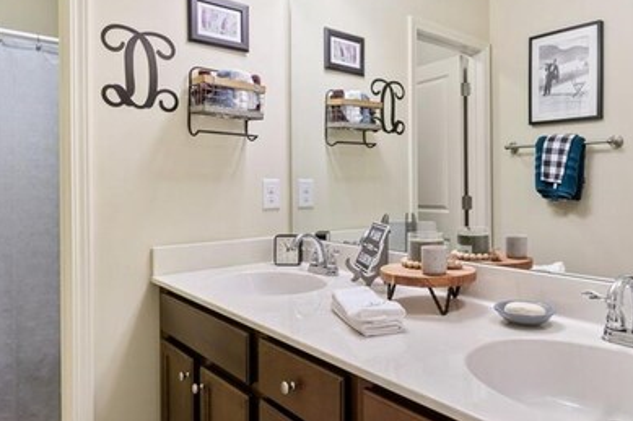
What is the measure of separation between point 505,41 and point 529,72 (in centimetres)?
12

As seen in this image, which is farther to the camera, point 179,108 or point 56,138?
point 56,138

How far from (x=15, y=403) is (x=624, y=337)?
260cm

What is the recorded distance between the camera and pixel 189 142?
181cm

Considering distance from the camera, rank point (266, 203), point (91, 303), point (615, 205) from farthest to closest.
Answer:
point (266, 203) > point (91, 303) > point (615, 205)

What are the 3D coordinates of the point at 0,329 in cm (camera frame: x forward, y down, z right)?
(239, 54, -142)

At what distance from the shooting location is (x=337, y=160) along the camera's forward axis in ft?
6.40

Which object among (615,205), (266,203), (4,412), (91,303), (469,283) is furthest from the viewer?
(4,412)

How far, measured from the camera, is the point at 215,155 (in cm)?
187

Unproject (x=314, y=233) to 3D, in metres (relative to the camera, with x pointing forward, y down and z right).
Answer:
(1.98, 0.09, 0.01)

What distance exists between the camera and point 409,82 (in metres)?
1.59

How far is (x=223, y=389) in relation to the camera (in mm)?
1306

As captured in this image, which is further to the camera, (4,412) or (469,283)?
(4,412)

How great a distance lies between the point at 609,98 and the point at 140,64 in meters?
1.49

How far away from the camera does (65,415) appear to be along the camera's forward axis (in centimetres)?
167

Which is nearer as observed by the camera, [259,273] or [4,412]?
[259,273]

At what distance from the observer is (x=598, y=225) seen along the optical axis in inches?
41.2

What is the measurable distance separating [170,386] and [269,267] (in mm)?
523

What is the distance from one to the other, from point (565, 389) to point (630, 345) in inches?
6.0

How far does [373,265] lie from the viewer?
1424mm

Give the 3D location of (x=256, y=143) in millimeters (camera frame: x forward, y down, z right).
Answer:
(1967, -279, -236)

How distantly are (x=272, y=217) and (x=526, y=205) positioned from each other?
44.2 inches

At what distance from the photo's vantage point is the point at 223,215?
75.0 inches
